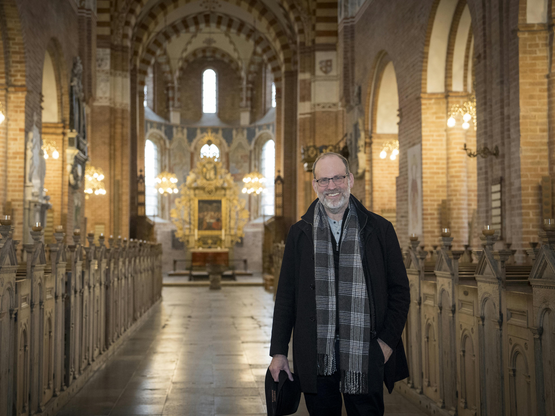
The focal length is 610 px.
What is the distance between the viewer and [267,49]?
26338 mm

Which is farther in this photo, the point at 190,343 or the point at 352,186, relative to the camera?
the point at 190,343

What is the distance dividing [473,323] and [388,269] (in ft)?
5.40

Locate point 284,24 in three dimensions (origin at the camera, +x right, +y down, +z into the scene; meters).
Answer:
(0.29, -7.30, 24.03)

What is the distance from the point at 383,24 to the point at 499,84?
626 cm

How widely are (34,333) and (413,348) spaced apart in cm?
314

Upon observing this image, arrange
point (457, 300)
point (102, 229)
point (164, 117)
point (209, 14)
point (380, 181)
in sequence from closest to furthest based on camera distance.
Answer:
point (457, 300), point (380, 181), point (102, 229), point (209, 14), point (164, 117)

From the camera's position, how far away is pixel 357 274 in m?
2.65

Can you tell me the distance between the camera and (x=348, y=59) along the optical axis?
17.4 meters

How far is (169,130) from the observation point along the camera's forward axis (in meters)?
31.1

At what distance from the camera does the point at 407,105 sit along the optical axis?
12.6 metres

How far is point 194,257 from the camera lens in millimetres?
24553

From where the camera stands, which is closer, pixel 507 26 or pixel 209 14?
pixel 507 26

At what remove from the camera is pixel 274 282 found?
52.0 feet

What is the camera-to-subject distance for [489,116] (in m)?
8.99

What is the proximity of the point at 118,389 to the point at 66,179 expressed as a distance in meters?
9.29

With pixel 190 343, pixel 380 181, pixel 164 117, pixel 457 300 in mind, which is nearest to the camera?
pixel 457 300

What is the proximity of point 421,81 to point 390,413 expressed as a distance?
817cm

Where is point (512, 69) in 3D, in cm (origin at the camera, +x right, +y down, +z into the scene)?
(328, -194, 845)

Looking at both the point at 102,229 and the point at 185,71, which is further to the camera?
the point at 185,71

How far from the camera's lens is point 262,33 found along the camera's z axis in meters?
25.9

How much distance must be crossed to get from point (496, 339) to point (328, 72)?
58.8ft

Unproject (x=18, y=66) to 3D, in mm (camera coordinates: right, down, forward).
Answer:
(-4624, -2535, 10776)
